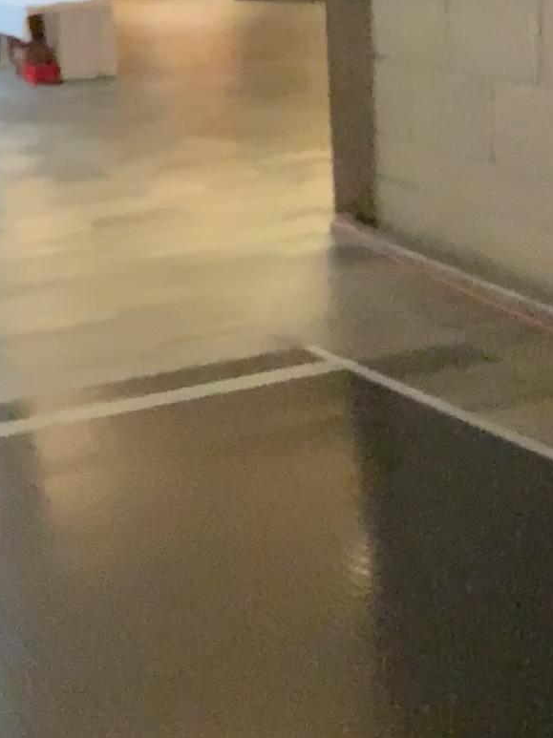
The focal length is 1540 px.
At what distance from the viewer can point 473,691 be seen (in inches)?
124

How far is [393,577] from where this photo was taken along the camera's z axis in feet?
12.3

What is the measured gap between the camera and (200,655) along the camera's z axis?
3.37m

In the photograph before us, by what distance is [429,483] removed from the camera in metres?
4.36

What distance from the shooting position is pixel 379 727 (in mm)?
3030
